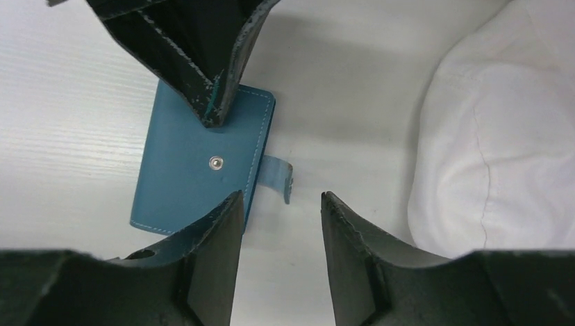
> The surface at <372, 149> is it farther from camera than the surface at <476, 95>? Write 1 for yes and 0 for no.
1
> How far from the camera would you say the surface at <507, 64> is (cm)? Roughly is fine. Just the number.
20
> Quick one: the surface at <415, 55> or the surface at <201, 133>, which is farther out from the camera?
surface at <415, 55>
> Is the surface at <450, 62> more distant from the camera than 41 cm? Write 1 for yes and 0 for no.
0
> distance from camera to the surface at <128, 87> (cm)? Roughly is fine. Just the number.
20
